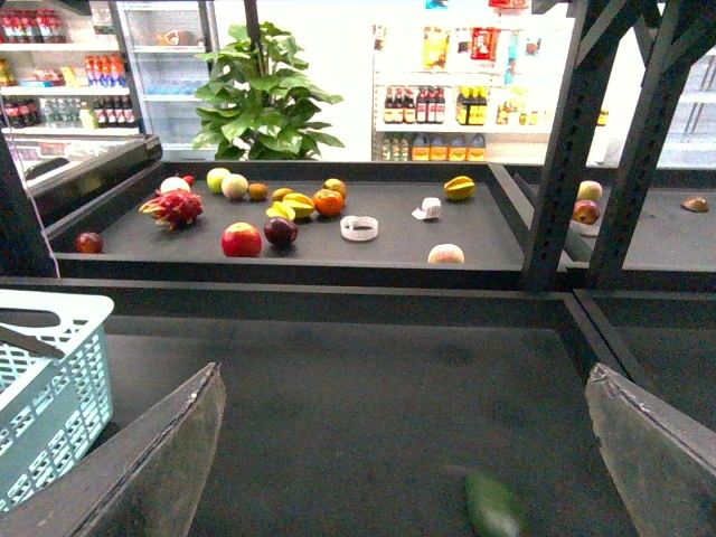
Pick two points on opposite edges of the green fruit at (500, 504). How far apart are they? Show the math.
Real size ≈ 5.9 cm
Opposite edges: (467, 504), (520, 504)
Size in pixels = 520 - 467 = 53 px
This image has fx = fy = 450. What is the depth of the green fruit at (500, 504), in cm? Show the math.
Depth = focal length × real size / size in pixels = 450 × 5.9 / 53 = 50.1 cm
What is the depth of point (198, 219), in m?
1.263
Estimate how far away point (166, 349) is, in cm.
78.9
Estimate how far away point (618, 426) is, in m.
0.087
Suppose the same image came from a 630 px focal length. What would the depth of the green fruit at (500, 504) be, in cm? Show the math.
Depth = focal length × real size / size in pixels = 630 × 5.9 / 53 = 70.1 cm
